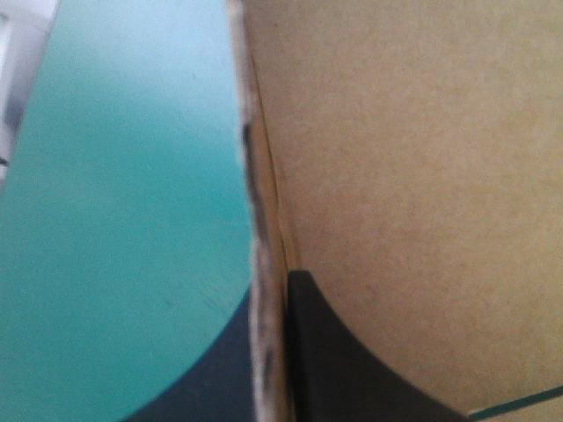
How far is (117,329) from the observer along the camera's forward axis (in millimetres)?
358

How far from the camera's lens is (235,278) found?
0.306 m

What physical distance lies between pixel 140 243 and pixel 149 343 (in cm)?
7.8

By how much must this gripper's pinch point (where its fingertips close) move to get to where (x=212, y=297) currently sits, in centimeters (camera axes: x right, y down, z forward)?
(-4.9, 4.7, 19.6)

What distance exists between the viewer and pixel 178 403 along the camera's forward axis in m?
0.062

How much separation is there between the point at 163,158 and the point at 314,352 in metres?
0.289

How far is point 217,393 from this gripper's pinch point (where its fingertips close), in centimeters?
5.6

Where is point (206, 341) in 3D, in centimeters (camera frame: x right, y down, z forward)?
(-5.2, 11.1, 31.7)

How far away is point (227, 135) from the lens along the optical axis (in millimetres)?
317

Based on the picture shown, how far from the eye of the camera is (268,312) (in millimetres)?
94

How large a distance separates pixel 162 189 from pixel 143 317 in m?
0.103

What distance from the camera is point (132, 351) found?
1.147 ft

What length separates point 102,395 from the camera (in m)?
0.362

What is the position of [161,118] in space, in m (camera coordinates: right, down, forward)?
(-0.093, -0.057, 0.346)

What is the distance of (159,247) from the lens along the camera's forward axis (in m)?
0.342

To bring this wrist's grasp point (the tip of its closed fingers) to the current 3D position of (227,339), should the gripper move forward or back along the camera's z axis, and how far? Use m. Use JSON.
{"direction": "back", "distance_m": 0.037}

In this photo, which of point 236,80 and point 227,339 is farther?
point 236,80

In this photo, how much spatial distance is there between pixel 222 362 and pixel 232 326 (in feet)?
0.043

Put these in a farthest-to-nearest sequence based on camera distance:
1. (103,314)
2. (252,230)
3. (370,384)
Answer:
1. (103,314)
2. (252,230)
3. (370,384)

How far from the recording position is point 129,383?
1.148 feet

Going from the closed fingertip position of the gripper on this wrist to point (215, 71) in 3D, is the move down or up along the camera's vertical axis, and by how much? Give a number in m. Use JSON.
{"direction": "up", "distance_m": 0.119}

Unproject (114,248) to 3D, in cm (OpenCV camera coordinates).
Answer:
(-13.5, 4.9, 36.2)

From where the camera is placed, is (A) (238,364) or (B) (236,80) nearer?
(A) (238,364)

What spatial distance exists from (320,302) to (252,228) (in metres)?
0.206

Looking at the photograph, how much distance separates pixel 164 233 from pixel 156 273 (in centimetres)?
3.2

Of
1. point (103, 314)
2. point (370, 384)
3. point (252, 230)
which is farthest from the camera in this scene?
point (103, 314)

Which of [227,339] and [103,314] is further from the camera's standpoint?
[103,314]
